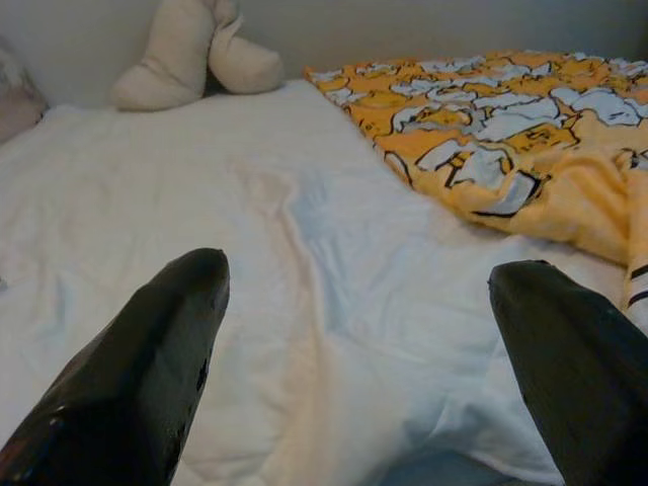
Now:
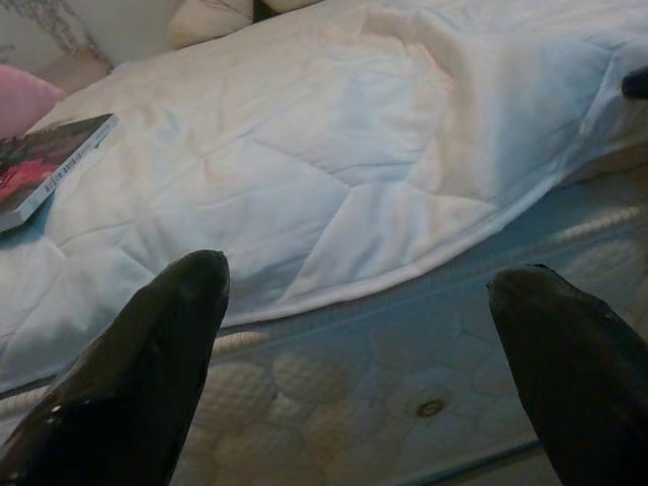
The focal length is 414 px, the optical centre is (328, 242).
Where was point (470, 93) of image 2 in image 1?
[328, 392]
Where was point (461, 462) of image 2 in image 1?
out of view
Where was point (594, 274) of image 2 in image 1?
out of view
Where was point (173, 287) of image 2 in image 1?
on the gripper
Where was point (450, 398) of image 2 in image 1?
out of view
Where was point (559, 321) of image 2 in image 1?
on the gripper
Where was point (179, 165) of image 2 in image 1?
hidden
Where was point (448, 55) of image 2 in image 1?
[322, 329]
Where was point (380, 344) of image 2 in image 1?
out of view
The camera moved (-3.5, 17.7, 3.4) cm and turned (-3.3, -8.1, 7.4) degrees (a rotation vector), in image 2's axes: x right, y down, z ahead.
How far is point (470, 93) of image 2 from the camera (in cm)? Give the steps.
Match in image 1: (328, 392)
Lens distortion: small
Corrected for the turn = (328, 392) rotated by (3.3, 8.1, -7.4) degrees = (404, 362)
Parallax in y = 362 - 93 = 269 px
Pixels from centre = 362 - 242 = 120 px
Depth = (focal length * move down - pixels from centre * move ahead) / parallax = (414 * 17.7 - 120 * 3.4) / 269 = (7327.8 - 408) / 269 = 6919.8 / 269 = 25.7 cm
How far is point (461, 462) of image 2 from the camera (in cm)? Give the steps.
Match in image 1: out of view, so can't triangulate
Estimated depth: about 37.4 cm
